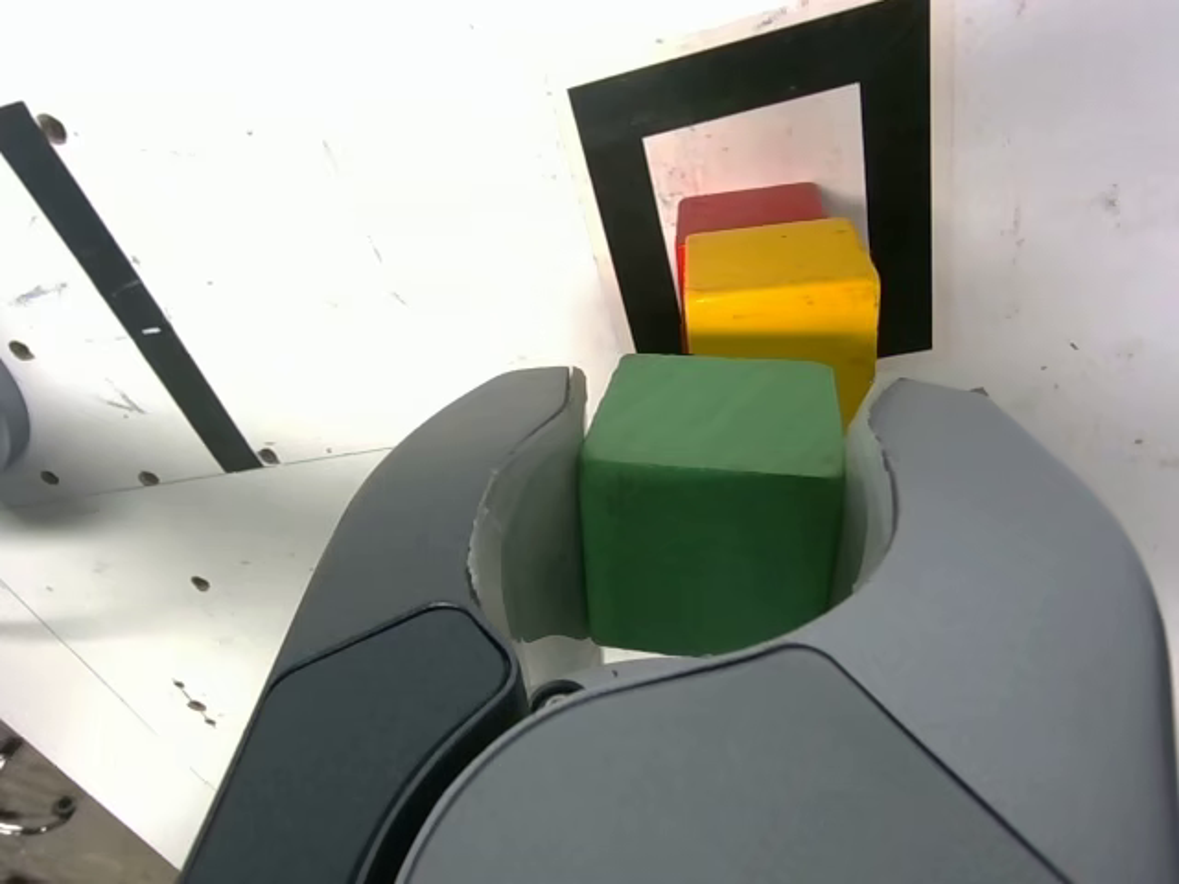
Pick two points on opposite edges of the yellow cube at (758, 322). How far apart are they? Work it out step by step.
Physical size ≈ 3.9 cm
Endpoints: (686, 322), (877, 322)
Size in the image = 877 - 686 = 191 px
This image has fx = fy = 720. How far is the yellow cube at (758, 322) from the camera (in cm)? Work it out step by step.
Distance from the camera = focal length * physical size / size in the image = 720 * 3.9 / 191 = 14.7 cm
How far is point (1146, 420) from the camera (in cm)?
24.4
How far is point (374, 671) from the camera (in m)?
0.069
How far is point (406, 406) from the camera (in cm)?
28.0
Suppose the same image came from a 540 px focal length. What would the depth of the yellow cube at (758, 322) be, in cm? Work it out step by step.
Distance from the camera = focal length * physical size / size in the image = 540 * 3.9 / 191 = 11.0 cm
